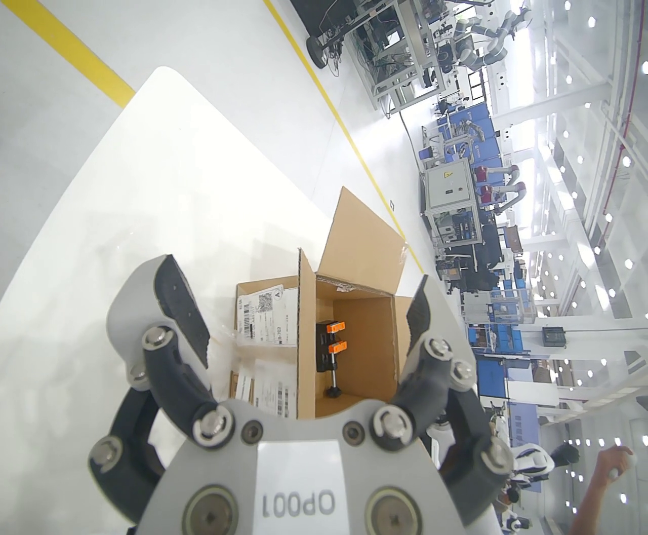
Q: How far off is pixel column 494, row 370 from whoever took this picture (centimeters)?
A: Maybe 561.3 cm.
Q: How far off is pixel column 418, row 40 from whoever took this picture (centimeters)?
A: Maybe 255.2 cm.
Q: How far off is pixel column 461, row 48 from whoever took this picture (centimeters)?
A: Maybe 291.7 cm.
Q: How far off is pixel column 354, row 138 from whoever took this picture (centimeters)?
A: Maybe 247.0 cm.
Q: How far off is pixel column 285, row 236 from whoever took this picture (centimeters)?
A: Maybe 52.6 cm.
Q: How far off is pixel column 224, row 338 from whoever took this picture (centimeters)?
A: Maybe 37.4 cm.
